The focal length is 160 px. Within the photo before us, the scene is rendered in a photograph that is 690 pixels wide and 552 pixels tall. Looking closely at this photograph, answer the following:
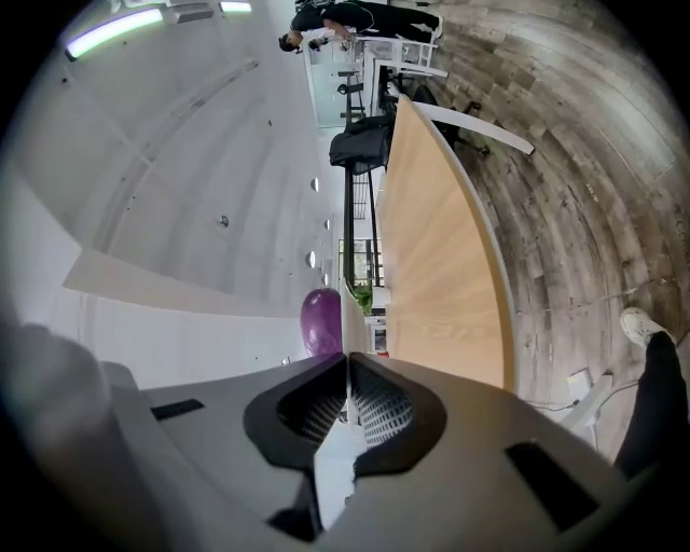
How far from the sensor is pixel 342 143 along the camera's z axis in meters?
1.254

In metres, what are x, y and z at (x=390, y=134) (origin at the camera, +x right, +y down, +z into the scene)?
(0.377, -1.209, 1.124)

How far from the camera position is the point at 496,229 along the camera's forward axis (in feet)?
2.716

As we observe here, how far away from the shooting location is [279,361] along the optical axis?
505.0cm

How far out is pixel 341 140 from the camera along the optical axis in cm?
125.8

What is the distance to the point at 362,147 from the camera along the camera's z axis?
3.913ft

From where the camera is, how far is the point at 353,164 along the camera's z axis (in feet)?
4.407

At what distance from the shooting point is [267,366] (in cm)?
433.6

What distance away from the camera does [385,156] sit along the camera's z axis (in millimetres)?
1165

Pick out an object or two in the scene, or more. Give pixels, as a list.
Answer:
- eggplant (320,320)
